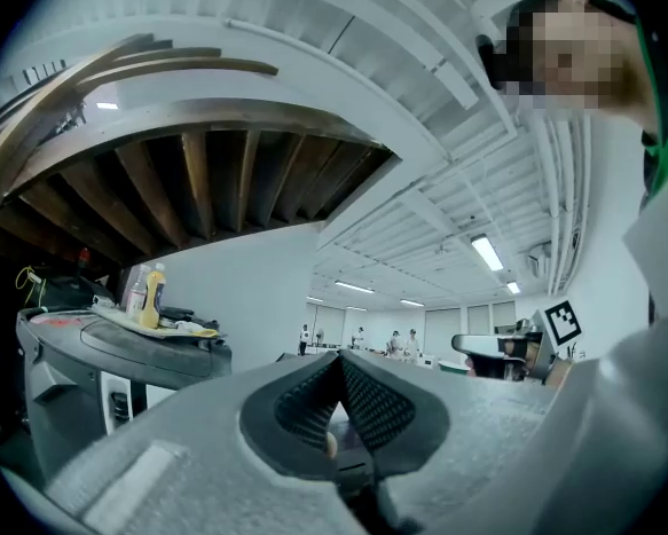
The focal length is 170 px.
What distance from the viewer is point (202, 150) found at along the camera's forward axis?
2.115ft

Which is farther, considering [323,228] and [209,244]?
[323,228]

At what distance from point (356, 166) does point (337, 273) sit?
3.120 meters

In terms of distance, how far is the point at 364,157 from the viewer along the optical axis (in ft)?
3.762

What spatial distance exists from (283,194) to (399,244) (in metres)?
1.988

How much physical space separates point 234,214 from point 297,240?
2.706ft

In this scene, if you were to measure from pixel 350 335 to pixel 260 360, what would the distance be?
12.946 feet

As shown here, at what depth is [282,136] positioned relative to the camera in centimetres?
77.9

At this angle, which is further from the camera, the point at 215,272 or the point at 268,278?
the point at 268,278

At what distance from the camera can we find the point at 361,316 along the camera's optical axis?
17.945 ft

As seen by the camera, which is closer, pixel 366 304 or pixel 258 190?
pixel 258 190

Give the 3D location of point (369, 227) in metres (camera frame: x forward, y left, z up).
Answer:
(2.390, -0.504, 0.574)

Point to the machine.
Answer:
(97, 370)

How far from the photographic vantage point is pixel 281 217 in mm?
1807

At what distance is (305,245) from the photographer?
2.041 m

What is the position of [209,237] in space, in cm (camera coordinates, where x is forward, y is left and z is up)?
(140.2, 115.7, 27.1)

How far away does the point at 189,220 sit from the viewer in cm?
111.5

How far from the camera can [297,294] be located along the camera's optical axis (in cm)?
191.1
